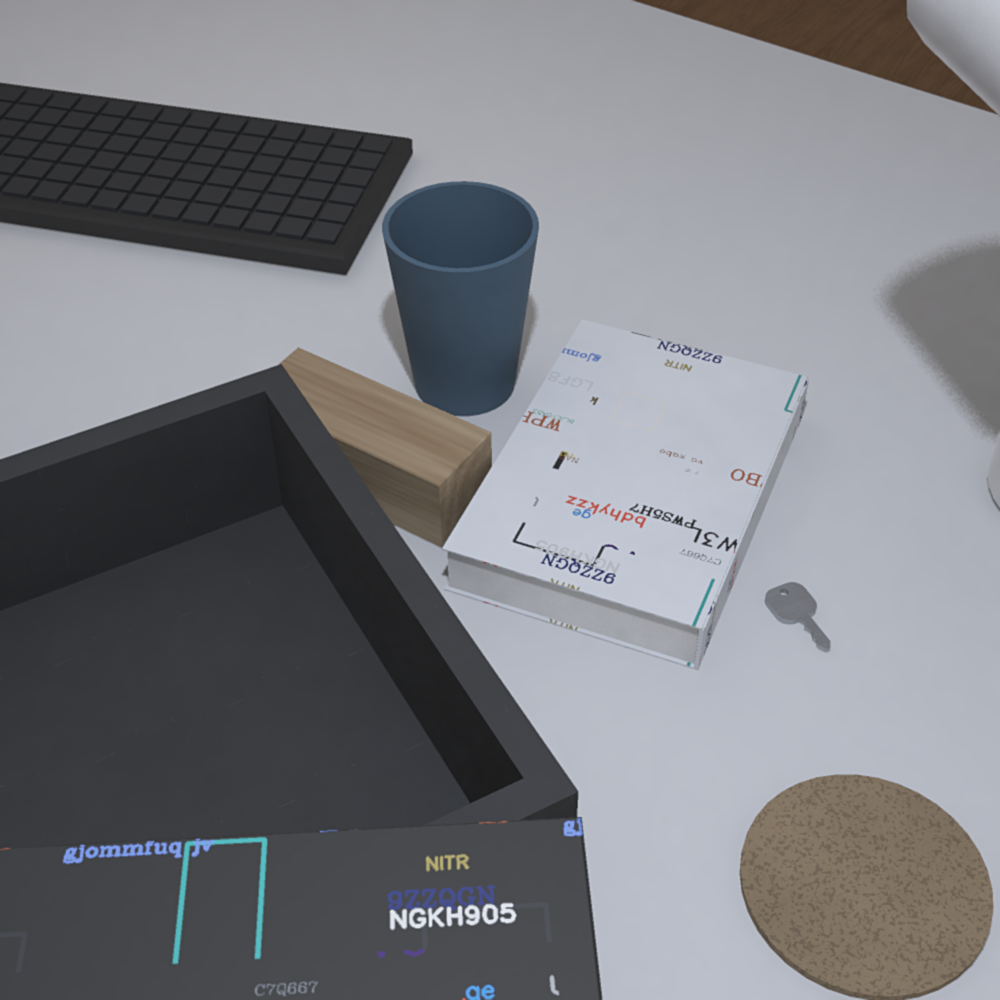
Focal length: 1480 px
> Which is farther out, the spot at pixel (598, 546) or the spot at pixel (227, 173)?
The spot at pixel (227, 173)
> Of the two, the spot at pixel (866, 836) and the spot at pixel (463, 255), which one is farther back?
The spot at pixel (463, 255)
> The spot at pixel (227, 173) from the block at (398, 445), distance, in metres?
Around 0.289 metres
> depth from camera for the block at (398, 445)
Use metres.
Around 0.677 metres
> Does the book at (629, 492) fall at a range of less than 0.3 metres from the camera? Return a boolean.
False
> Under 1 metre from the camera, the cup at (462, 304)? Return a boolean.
True
